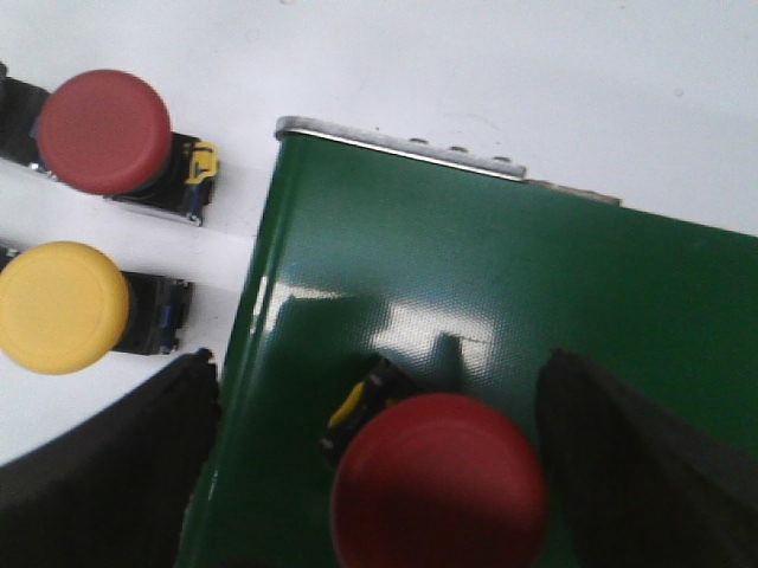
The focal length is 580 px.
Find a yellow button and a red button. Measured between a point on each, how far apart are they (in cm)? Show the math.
Yellow button: pixel (64, 292), depth ≈ 17.0 cm
Red button: pixel (103, 133), depth ≈ 17.6 cm
Offset in the image plane ≈ 4.8 cm
Depth offset = 17.6 - 17.0 = 0.6 cm
Straight-line distance = sqrt(offset in the image plane^2 + depth offset^2) = sqrt(4.8^2 + 0.6^2) = 4.8 cm
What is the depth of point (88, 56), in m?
0.26
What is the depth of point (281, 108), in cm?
25.8
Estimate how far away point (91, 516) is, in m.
0.07
